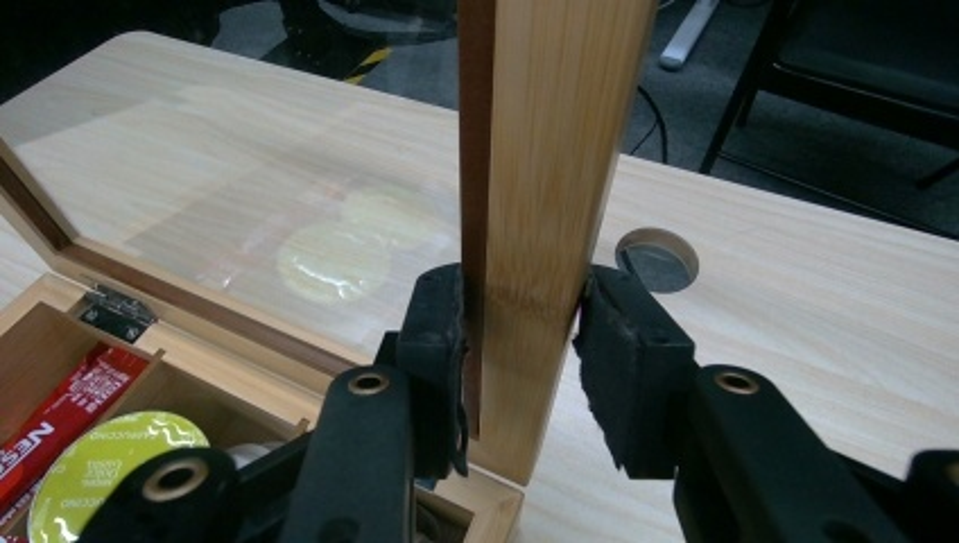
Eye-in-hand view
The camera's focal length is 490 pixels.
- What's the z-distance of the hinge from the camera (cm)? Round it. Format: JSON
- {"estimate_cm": 21}
